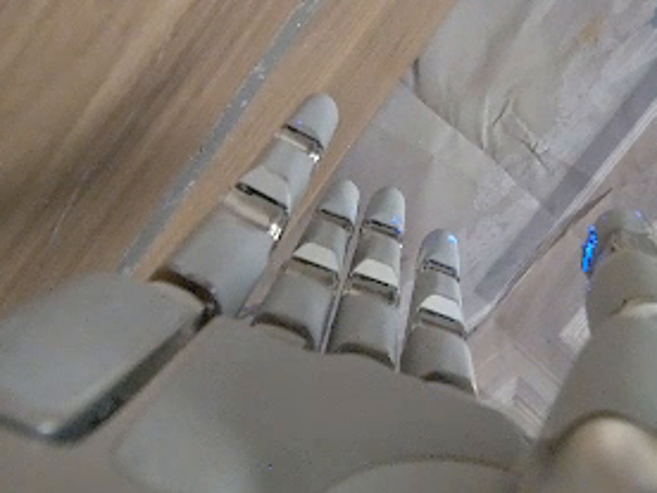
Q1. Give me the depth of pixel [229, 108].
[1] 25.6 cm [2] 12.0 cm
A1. [1]

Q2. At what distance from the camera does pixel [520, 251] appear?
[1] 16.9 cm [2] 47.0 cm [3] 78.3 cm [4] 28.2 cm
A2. [2]

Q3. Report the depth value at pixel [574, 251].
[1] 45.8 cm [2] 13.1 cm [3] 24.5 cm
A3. [1]

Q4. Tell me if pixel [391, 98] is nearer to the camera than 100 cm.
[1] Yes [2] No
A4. [1]

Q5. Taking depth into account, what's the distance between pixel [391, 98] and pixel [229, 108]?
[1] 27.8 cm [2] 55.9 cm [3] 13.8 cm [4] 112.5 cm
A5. [1]

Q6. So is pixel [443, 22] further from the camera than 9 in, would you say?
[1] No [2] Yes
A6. [2]

